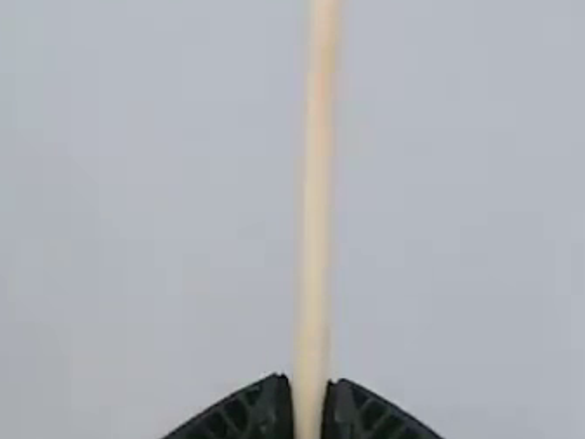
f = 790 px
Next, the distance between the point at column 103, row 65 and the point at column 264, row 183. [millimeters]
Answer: Around 103 millimeters, point to point.
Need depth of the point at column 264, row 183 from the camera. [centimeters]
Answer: It's roughly 43.3 centimeters from the lens.
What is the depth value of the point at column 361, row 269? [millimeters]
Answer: About 470 millimeters.
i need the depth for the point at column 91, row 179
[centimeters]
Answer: 40.4 centimeters.
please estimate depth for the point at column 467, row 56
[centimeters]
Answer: 44.5 centimeters or so.
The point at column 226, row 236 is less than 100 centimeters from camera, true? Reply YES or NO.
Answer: YES
